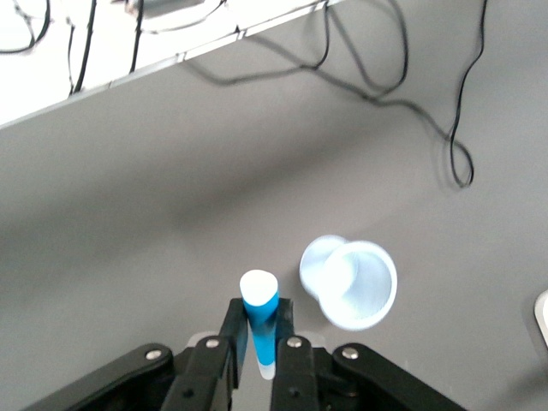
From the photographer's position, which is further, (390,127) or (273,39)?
(390,127)

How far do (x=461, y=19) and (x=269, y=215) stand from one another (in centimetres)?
42.2

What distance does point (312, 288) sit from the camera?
427 millimetres

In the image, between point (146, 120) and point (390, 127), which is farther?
point (390, 127)

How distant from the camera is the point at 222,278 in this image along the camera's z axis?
1.372 ft

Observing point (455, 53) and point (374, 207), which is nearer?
point (374, 207)

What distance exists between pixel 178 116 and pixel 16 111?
180mm

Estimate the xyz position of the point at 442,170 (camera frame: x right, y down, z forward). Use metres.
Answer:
(0.246, -0.053, 0.488)

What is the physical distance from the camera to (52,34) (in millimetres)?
387

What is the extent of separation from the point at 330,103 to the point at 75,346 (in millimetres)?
439

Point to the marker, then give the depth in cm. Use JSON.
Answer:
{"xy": [259, 322], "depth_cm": 15.3}

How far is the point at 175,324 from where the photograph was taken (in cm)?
40.5

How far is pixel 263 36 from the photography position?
43.7 centimetres

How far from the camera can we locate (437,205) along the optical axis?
485 millimetres

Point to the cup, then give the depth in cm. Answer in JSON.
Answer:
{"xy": [351, 282], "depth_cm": 43.6}

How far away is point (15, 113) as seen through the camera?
377 mm

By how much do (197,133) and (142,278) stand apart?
191 mm

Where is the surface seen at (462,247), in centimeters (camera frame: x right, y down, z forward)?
(27.9, 6.0, 49.3)

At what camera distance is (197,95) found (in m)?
0.42
